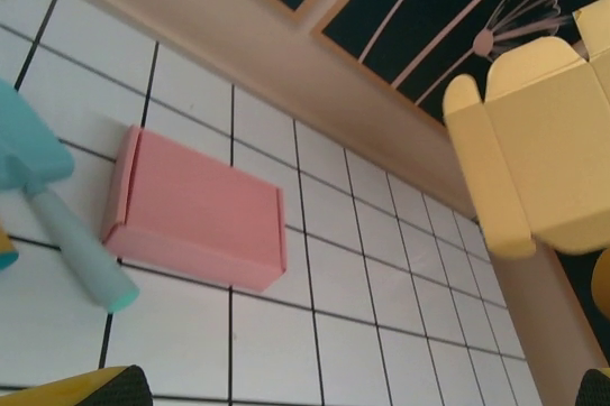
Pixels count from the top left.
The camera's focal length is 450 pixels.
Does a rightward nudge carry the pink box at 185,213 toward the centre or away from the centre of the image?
Toward the centre.
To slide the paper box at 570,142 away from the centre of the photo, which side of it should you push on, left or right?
Left.
